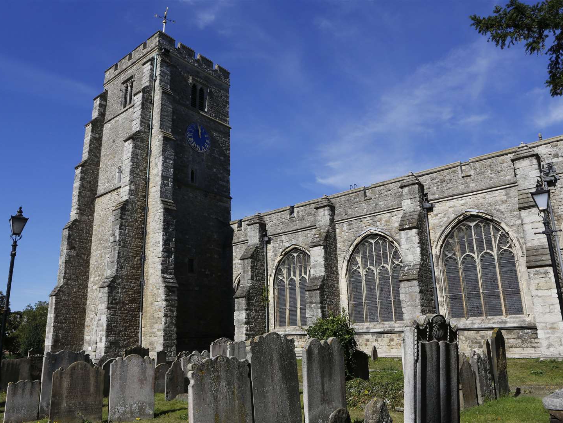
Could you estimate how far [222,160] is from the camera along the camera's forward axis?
2439cm

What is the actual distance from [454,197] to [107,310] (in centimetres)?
1479

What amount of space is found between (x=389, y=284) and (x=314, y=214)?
5033 millimetres

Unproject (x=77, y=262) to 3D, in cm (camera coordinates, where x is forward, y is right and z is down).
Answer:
(2110, -1029, 255)

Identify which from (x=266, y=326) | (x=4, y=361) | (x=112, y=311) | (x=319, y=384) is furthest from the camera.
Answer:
(x=266, y=326)

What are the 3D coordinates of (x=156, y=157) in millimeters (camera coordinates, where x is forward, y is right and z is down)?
(20431, -6088, -2647)

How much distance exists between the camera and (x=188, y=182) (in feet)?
71.3

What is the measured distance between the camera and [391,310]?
57.2ft

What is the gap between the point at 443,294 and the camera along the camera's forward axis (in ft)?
52.6

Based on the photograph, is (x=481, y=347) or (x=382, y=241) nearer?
(x=481, y=347)

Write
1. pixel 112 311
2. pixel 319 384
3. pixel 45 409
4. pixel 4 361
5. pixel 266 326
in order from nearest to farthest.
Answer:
1. pixel 319 384
2. pixel 45 409
3. pixel 4 361
4. pixel 112 311
5. pixel 266 326

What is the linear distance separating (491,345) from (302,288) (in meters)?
11.8

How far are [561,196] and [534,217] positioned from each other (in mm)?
1551

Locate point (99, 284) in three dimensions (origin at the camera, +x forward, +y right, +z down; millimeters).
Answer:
(20490, -8923, 3553)

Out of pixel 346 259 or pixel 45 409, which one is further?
pixel 346 259

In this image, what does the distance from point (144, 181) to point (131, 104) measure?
496 centimetres

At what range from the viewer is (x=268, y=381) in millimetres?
6375

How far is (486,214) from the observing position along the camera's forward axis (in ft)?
51.0

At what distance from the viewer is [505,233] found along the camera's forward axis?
49.9 ft

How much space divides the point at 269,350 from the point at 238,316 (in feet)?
44.9

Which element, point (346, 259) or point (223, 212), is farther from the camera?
point (223, 212)

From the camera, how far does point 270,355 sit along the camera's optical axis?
6.52 metres

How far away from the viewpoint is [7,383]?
13.3 meters
